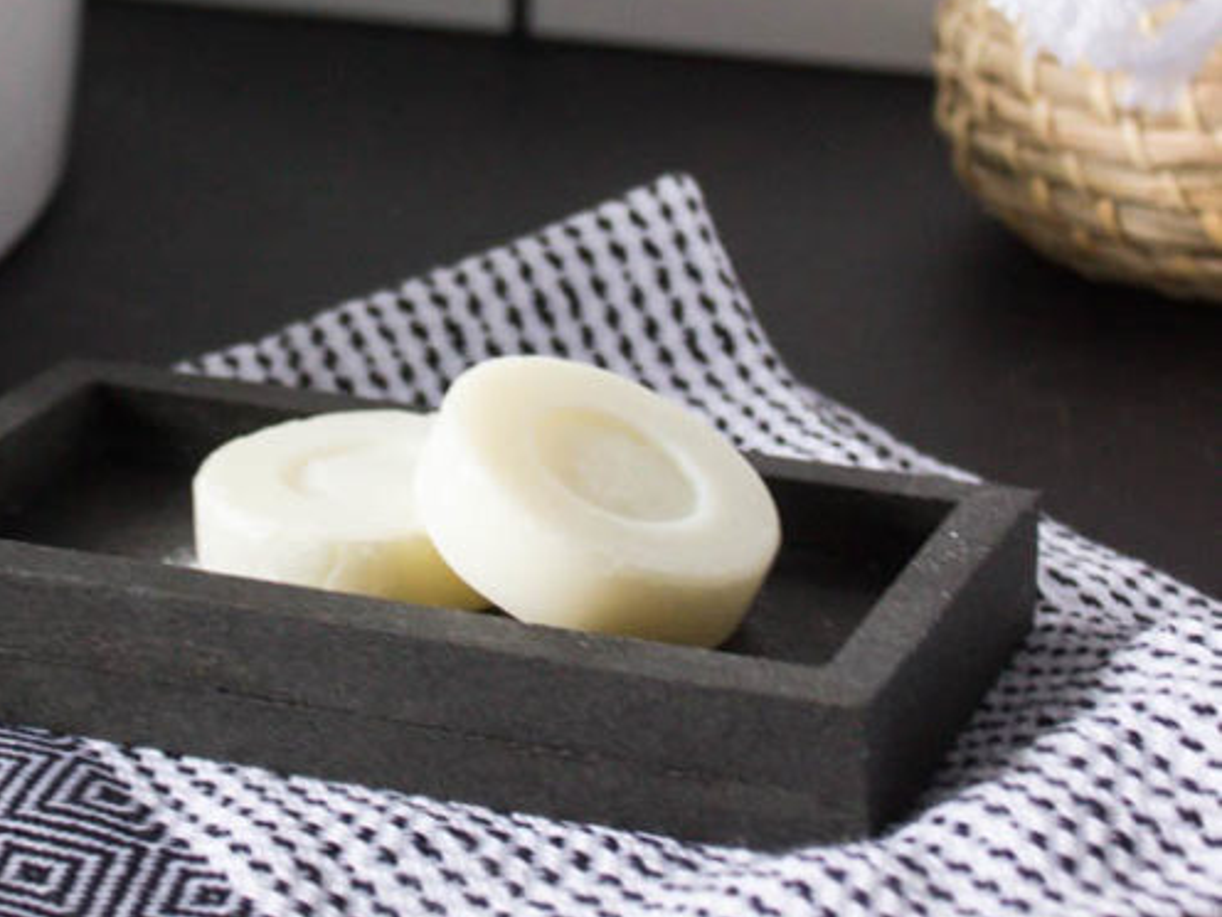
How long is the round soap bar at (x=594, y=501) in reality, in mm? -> close to 56 millimeters
